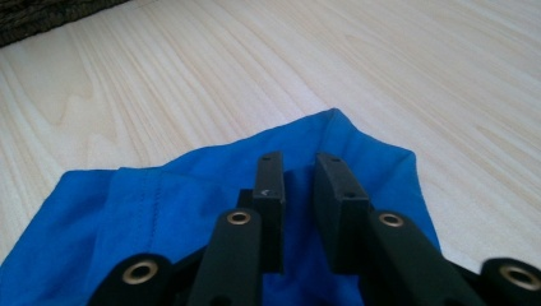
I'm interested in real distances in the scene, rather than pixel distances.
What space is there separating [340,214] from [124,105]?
5.72 inches

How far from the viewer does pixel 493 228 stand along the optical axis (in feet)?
0.41

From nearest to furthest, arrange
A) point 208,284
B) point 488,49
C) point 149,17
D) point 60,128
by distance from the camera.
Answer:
point 208,284 < point 60,128 < point 488,49 < point 149,17

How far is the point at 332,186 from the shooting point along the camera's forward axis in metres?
0.08

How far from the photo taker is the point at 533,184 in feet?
0.44

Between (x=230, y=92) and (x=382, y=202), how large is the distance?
11.0 cm

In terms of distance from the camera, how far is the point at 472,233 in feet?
0.40

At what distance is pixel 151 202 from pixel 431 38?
0.670ft

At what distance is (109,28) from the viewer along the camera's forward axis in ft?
0.65

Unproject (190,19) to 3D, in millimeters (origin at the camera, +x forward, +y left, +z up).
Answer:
(203, 58, 98)

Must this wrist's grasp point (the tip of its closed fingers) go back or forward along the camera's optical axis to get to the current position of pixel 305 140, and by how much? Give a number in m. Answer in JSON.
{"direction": "forward", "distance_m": 0.030}

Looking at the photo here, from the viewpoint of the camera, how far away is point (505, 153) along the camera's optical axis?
143 mm

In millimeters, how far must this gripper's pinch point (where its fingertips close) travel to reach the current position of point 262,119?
52

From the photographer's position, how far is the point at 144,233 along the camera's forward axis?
0.332ft

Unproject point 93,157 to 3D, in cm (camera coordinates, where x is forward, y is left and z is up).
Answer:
(14.5, 9.3, -0.2)

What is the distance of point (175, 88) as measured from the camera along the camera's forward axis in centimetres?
16.9

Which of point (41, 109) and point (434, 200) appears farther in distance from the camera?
point (41, 109)

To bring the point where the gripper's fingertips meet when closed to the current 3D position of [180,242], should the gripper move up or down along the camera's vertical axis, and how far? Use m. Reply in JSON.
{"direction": "down", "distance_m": 0.023}

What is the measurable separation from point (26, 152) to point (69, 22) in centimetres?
11.0

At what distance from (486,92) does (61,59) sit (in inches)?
10.66

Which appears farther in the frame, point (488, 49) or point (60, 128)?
point (488, 49)

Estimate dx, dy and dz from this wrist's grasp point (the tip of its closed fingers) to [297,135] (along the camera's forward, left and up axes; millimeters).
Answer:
(32, -6, 15)

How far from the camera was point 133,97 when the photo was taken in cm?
16.6

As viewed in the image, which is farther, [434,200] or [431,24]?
[431,24]

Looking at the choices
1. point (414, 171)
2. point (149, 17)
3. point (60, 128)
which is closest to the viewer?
point (414, 171)

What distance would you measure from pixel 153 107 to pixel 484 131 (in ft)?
0.61

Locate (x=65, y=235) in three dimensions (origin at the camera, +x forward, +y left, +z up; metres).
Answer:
(0.110, 0.082, -0.033)
